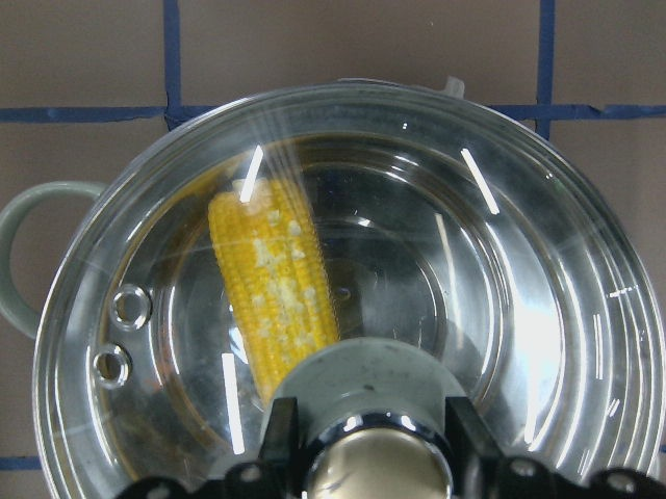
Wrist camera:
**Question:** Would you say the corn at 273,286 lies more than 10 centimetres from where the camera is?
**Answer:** Yes.

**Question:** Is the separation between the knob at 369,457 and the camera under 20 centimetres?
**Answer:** Yes.

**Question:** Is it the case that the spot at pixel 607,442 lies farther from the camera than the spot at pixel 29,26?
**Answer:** No.

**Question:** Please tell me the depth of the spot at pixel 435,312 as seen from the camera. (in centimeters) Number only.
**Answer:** 26.6

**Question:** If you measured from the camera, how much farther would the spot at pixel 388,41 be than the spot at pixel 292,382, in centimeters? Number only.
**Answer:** 15.6

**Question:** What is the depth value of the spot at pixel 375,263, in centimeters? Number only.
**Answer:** 26.2

